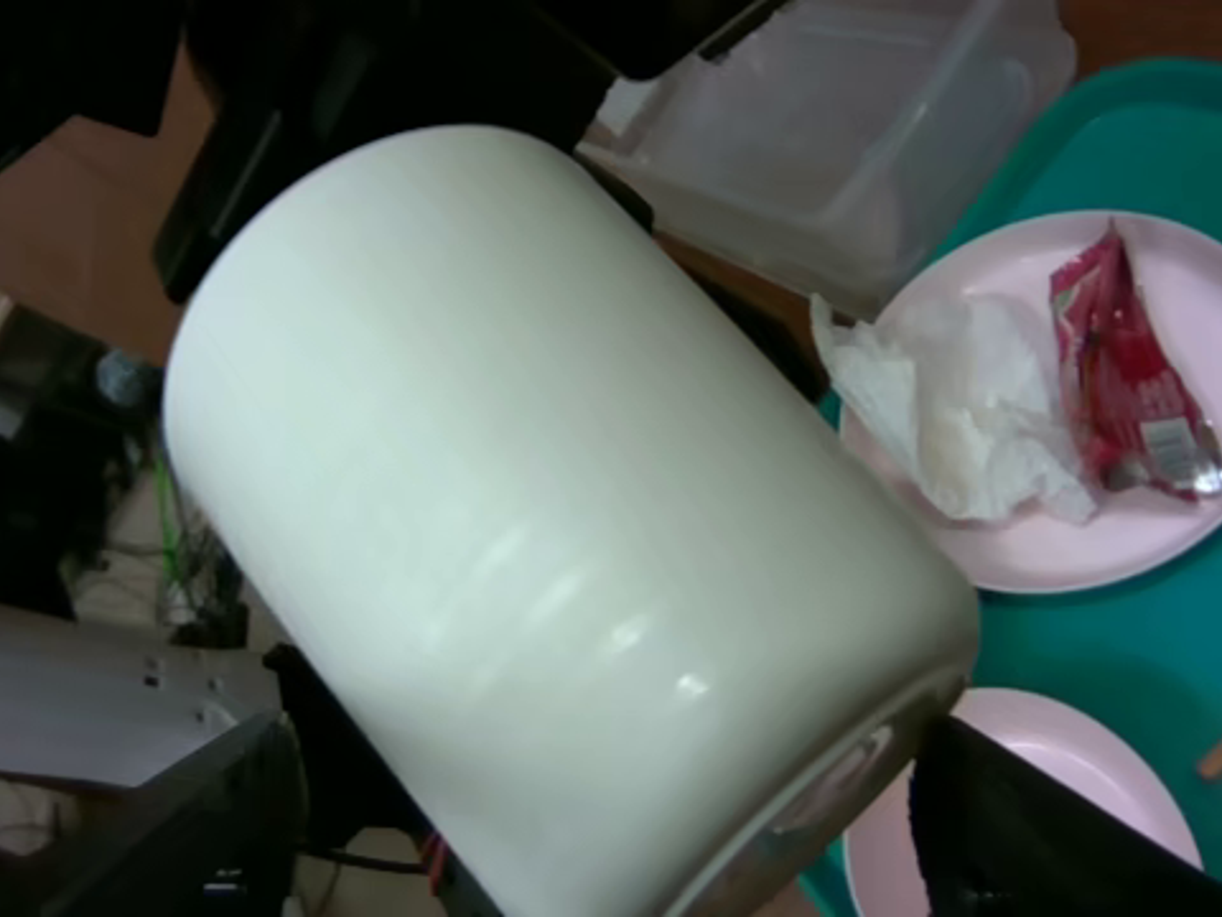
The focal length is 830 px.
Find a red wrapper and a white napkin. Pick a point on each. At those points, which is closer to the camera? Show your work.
Red wrapper: pixel (1146, 436), depth ≈ 34.3 cm
White napkin: pixel (943, 370), depth ≈ 41.4 cm
Comparison: 34.3 < 41.4
Answer: red wrapper
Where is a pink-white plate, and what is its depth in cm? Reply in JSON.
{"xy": [1032, 551], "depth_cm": 36.3}
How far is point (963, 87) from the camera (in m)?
0.384
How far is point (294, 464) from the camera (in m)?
0.096
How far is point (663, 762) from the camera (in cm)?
7.5
